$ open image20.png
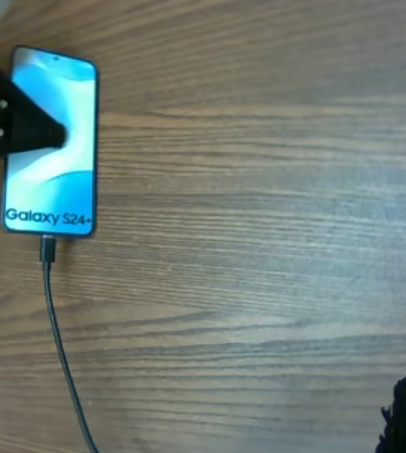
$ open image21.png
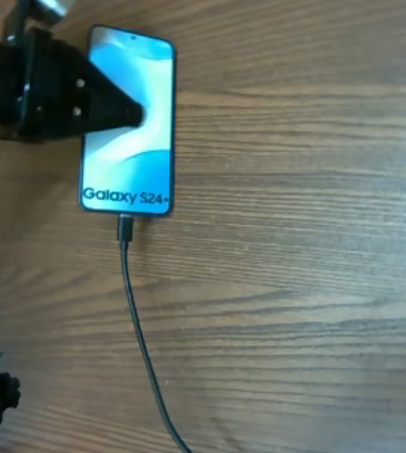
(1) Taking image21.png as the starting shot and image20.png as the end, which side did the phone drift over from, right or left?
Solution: right
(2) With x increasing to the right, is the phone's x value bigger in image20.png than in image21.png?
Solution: no
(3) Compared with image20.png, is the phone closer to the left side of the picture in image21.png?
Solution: no
